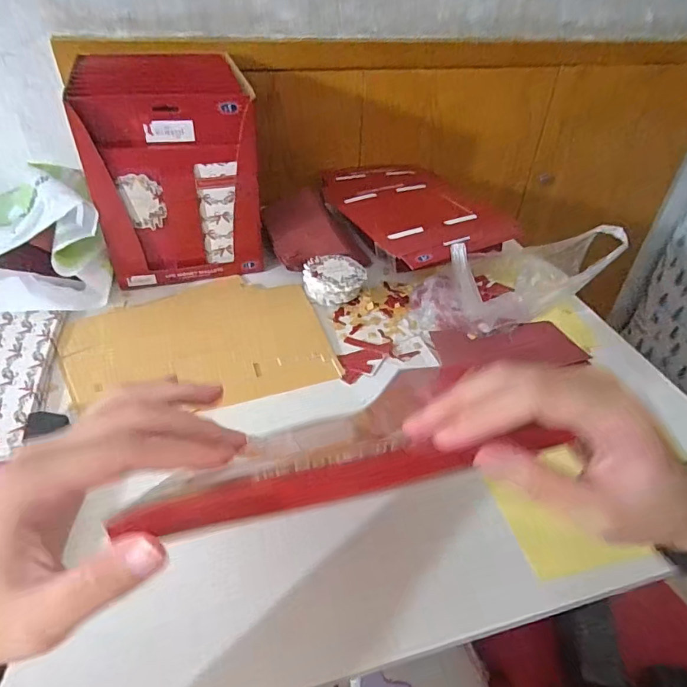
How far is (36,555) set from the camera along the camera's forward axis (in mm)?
167

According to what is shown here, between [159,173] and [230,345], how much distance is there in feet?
0.746

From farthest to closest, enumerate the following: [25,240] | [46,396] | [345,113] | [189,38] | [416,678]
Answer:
1. [345,113]
2. [189,38]
3. [25,240]
4. [46,396]
5. [416,678]

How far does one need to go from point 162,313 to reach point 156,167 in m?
0.183

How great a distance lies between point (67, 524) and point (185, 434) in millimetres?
51

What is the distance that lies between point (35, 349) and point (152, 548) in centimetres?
49.2

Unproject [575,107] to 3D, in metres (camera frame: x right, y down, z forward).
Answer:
(0.481, -0.490, 0.974)

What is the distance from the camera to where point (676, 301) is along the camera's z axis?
130.3cm

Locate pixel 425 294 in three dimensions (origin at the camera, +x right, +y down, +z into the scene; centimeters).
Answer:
(11.4, -6.7, 64.8)

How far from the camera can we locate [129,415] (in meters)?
0.196

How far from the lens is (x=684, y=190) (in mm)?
1234

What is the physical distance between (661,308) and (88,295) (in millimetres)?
1443

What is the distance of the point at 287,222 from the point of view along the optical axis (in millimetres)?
729

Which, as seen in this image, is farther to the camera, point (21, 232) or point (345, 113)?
point (345, 113)

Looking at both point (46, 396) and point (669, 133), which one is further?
point (669, 133)

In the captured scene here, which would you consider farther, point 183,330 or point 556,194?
point 556,194

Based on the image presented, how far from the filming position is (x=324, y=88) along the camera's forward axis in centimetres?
80.0

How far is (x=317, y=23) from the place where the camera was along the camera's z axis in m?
0.749

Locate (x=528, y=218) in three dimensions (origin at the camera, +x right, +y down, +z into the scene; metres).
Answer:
(0.428, -0.289, 1.084)

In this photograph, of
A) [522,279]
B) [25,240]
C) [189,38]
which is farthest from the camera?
[189,38]

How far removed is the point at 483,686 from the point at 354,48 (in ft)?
2.911

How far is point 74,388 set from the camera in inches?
20.42

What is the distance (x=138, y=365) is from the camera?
550 mm
